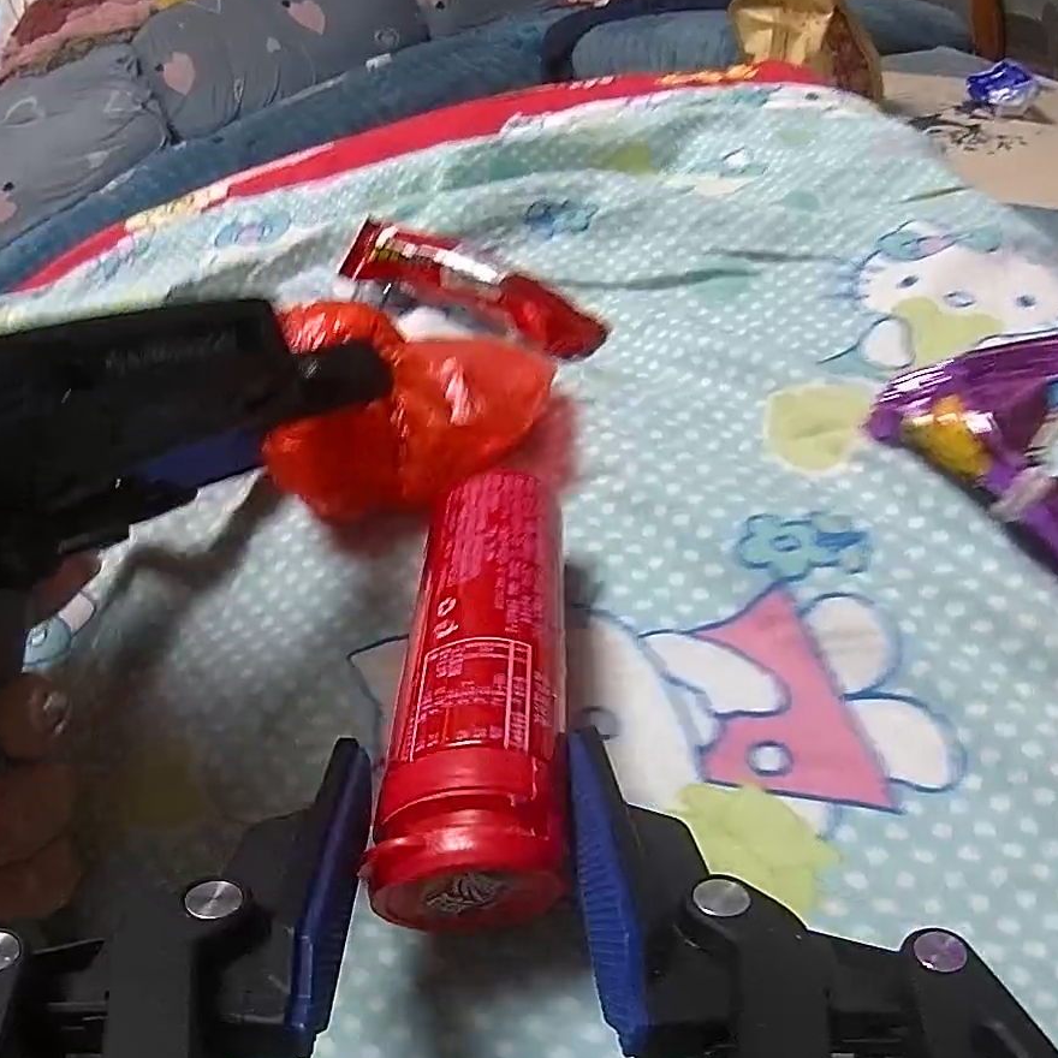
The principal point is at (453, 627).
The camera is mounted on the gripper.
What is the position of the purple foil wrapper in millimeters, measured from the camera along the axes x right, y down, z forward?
(125, -33, 126)
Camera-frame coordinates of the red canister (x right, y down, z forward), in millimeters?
(4, 11, 125)
